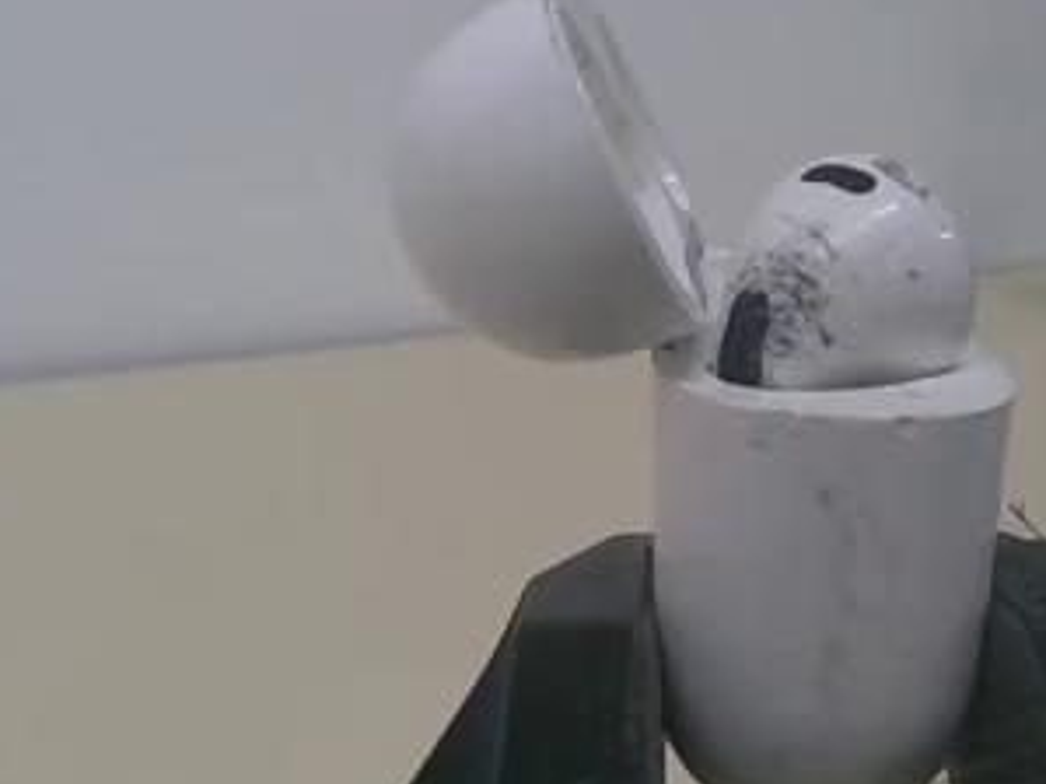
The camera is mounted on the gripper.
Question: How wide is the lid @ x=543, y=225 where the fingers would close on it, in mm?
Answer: 15 mm

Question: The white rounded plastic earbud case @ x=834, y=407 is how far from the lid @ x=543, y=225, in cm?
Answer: 1.8 cm

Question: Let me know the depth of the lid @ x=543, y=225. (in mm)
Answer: 70 mm

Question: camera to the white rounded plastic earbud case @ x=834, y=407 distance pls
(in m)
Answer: 0.072 m

